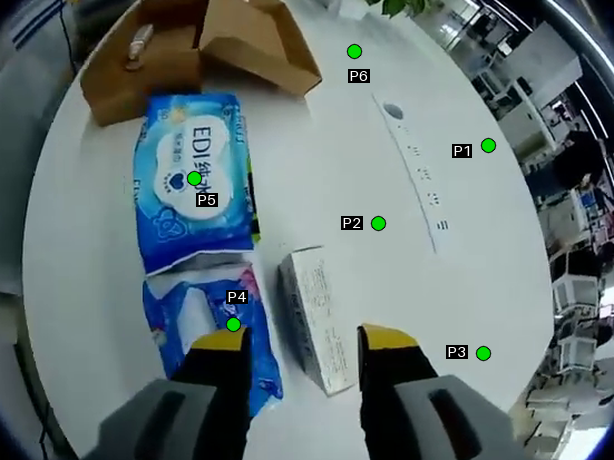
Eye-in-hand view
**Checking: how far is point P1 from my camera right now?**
46.1 cm

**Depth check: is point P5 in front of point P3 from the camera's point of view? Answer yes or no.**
Yes

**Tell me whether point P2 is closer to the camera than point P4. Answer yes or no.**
No

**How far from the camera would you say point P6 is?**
39.4 cm

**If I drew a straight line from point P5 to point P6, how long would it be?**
44.9 cm

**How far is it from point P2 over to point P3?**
30.1 cm

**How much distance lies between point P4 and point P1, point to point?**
69.0 cm

